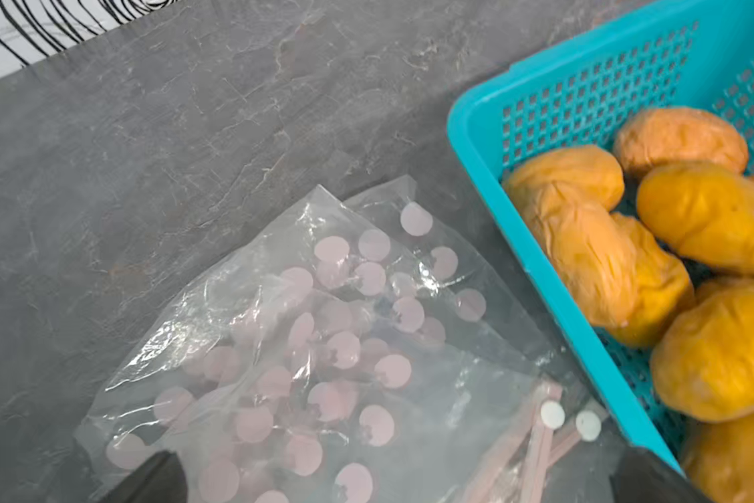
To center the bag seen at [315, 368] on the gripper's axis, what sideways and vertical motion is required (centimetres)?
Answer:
6.0 centimetres left / 14.5 centimetres down
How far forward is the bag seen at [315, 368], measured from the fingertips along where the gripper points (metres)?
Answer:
0.189 metres
